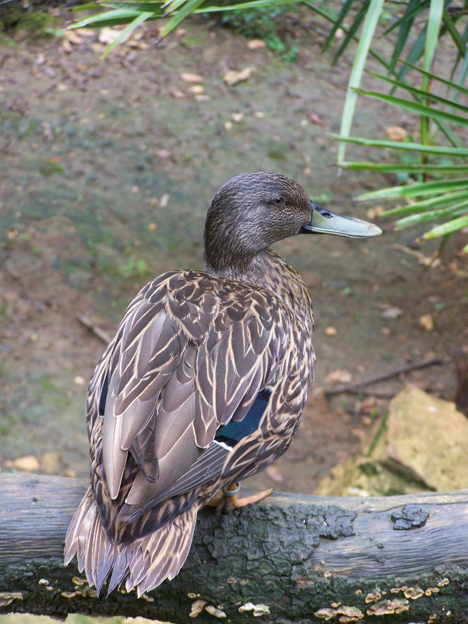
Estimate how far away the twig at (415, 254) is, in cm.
317.1
